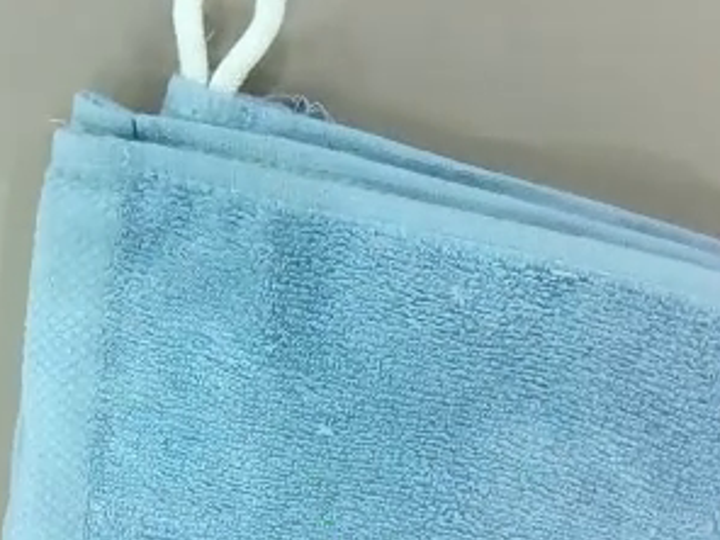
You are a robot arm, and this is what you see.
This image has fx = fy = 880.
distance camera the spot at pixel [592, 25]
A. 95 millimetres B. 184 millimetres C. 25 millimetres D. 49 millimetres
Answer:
B.
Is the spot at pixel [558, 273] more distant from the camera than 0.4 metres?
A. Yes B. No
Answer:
B.
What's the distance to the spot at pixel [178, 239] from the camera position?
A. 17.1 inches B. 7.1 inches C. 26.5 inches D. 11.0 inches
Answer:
B.
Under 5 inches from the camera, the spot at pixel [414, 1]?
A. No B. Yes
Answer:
A.
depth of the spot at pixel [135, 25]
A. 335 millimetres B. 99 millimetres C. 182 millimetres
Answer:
C.
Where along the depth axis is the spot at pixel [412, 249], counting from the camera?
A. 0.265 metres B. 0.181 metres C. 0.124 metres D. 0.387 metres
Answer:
B.
